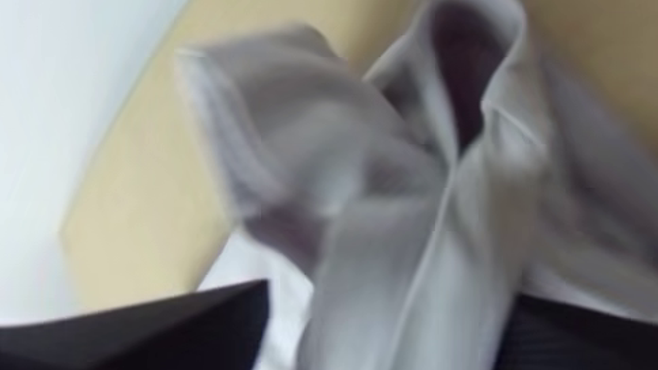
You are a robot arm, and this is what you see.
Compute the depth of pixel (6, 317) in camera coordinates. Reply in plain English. About 64.0 centimeters.
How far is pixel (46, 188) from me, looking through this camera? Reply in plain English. Maybe 43.1 centimeters.
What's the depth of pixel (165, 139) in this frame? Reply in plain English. I'd estimate 33.5 centimeters.
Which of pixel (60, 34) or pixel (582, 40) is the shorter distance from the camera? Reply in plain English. Closer: pixel (582, 40)
